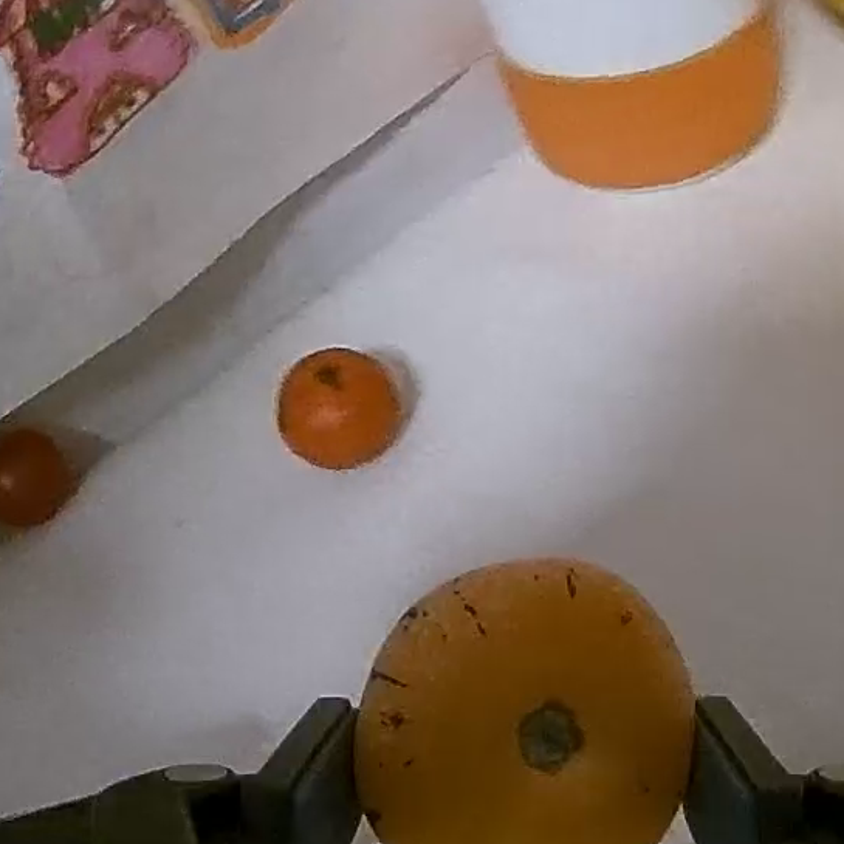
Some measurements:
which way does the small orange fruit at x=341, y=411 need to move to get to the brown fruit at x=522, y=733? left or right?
right

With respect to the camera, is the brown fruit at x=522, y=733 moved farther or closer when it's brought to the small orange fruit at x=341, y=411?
farther

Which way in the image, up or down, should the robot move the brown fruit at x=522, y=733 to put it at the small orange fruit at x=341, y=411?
up

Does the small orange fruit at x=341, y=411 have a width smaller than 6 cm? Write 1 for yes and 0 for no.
1

